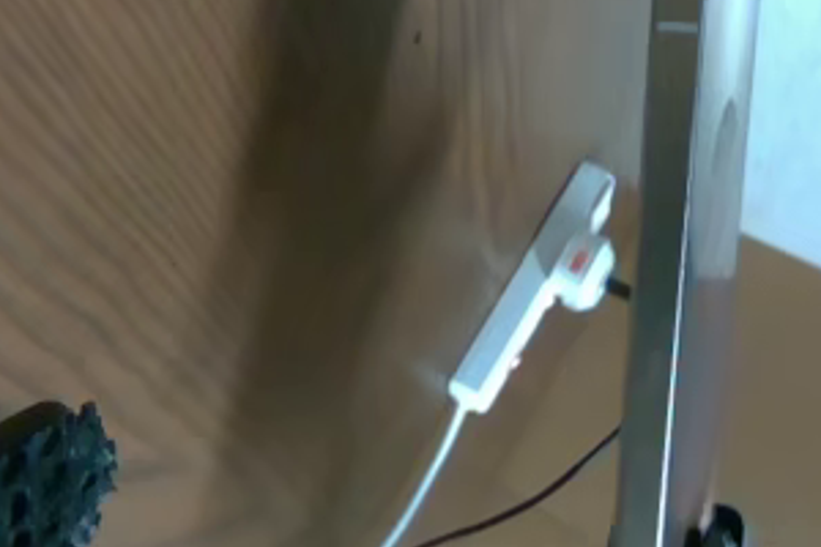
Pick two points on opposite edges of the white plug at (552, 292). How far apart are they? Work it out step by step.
Physical size ≈ 19.8 cm
Opposite edges: (483, 411), (615, 187)
Size in the image = sqrt((615 - 483)^2 + (411 - 187)^2) = 260 px
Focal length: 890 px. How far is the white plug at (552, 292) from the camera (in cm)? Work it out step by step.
Distance = focal length * physical size / size in the image = 890 * 19.8 / 260 = 67.8 cm
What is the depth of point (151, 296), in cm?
26.6
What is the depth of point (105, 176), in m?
0.226
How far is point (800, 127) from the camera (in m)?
0.892
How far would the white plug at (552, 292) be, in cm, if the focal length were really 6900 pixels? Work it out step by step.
Distance = focal length * physical size / size in the image = 6900 * 19.8 / 260 = 525.5 cm
